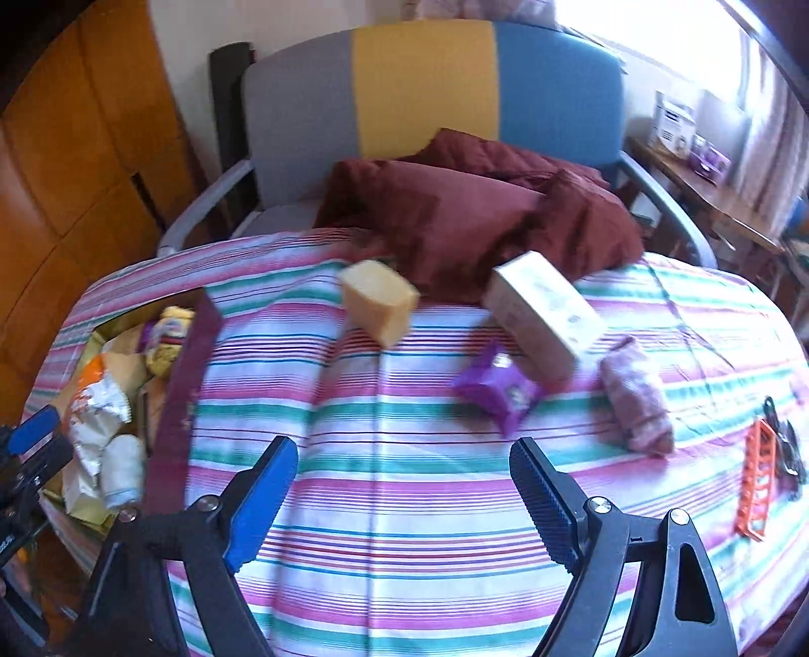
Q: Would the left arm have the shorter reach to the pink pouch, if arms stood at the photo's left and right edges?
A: No
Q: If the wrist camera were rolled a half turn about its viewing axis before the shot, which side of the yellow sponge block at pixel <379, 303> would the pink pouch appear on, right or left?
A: Left
